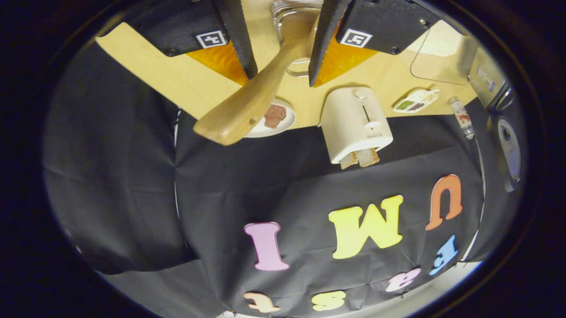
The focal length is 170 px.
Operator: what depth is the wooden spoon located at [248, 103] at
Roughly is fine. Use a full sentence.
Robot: The distance from the camera to the wooden spoon located at [248, 103] is 9 centimeters.
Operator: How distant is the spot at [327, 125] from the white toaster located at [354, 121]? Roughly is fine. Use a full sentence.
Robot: The real-world distance between the white toaster located at [354, 121] and the spot at [327, 125] is approximately 11 centimeters.
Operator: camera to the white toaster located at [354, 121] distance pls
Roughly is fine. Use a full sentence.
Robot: The white toaster located at [354, 121] is at a depth of 31 centimeters.
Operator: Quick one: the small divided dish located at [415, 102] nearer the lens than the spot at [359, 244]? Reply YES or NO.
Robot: YES
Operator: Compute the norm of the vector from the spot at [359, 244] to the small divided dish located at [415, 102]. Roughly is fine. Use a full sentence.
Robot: The straight-line distance between the spot at [359, 244] and the small divided dish located at [415, 102] is 69 centimeters.
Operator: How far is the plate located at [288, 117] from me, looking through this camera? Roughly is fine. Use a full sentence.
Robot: The distance from the camera to the plate located at [288, 117] is 45 centimeters.
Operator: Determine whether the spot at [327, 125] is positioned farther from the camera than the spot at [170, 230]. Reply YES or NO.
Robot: NO
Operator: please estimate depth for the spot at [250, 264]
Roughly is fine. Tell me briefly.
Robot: The spot at [250, 264] is at a depth of 61 centimeters.
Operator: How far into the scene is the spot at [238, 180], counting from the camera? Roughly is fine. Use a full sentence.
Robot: The spot at [238, 180] has a depth from the camera of 69 centimeters.
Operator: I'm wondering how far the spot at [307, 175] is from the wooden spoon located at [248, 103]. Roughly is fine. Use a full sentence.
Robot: From the wooden spoon located at [248, 103] to the spot at [307, 175] it is 58 centimeters.
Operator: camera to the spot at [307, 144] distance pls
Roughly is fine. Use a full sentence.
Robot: The spot at [307, 144] appears at a camera distance of 67 centimeters.
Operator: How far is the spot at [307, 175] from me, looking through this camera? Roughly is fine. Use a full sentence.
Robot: In camera coordinates, the spot at [307, 175] has a depth of 65 centimeters.
